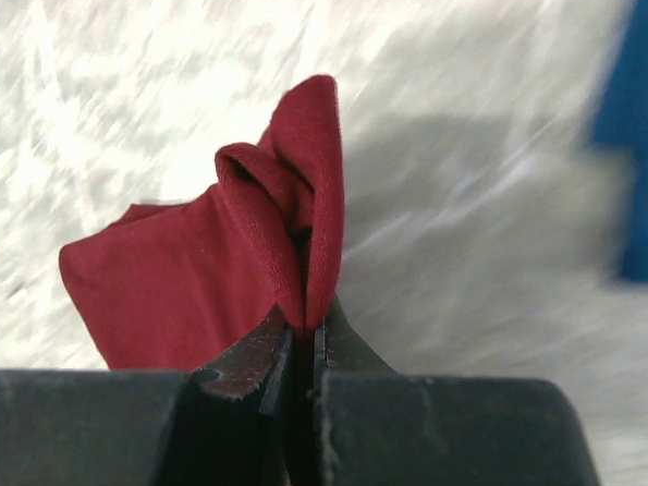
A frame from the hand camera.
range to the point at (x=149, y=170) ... 272 mm
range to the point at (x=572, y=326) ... 207 mm
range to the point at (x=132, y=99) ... 270 mm
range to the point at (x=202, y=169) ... 260 mm
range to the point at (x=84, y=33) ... 276 mm
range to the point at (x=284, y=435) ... 78 mm
